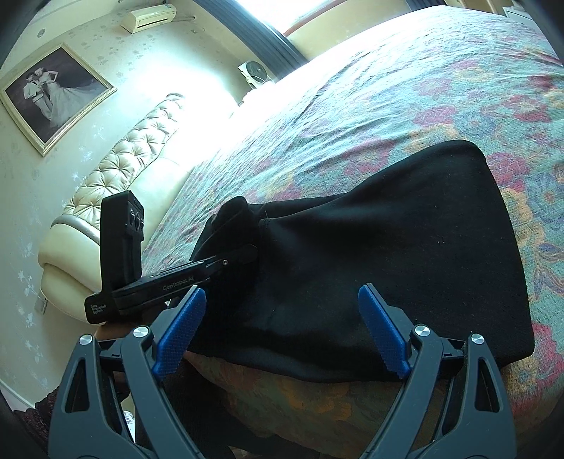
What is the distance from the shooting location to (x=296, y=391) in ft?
0.51

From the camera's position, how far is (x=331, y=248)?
196mm

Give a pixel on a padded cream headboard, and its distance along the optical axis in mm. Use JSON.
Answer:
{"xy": [116, 176], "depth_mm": 1004}

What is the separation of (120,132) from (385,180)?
6.171ft

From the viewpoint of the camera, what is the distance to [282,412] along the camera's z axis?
0.15 meters

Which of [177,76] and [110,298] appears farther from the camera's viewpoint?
[177,76]

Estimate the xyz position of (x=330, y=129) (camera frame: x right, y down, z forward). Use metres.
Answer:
(0.094, -0.199, 0.402)

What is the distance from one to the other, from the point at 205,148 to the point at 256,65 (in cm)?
180.7

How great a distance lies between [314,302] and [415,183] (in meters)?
0.13

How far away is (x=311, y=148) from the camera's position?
0.40 m

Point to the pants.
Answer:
(406,254)

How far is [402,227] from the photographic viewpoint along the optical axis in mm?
148

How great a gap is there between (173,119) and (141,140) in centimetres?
32.5

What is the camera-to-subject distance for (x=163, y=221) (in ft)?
3.48

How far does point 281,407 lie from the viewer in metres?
0.15

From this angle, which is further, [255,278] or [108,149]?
[108,149]

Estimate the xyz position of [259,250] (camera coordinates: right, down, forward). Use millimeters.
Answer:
(-29, 27, 262)

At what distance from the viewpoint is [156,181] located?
1.15 m

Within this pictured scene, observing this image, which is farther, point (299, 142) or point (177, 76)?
point (177, 76)
